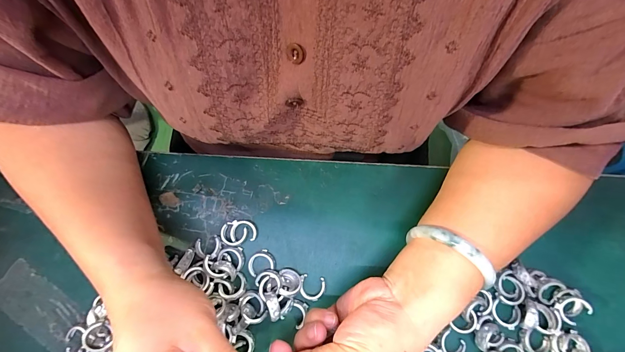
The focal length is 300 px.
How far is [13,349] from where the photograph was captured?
27.1 centimetres

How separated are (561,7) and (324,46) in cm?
12.8

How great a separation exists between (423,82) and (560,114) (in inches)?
4.12

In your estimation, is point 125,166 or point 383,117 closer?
point 383,117

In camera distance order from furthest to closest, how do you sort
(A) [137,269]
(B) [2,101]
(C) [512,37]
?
(B) [2,101] > (A) [137,269] > (C) [512,37]

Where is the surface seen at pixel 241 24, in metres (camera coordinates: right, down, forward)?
(-0.044, -0.095, 0.187)

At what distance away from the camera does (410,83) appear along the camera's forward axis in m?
0.192

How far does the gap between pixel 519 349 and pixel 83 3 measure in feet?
1.369

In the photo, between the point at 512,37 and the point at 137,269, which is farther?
the point at 137,269

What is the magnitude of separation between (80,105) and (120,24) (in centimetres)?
9.2

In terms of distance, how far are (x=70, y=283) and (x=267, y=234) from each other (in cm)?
19.4

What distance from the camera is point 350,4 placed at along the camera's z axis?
166 millimetres

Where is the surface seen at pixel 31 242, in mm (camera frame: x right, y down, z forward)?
(-277, 65, 292)

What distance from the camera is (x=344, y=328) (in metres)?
0.201

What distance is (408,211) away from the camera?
0.945 feet

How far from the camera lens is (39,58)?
0.196 m

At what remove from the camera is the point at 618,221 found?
28.7 centimetres

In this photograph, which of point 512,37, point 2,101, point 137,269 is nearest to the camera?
point 512,37

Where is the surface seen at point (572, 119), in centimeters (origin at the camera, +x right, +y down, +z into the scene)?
(17.7, -3.8, 20.2)

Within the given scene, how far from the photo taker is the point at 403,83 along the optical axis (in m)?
0.192

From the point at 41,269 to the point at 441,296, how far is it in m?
0.359

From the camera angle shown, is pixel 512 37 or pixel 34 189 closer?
pixel 512 37

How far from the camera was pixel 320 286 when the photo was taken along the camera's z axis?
0.908ft
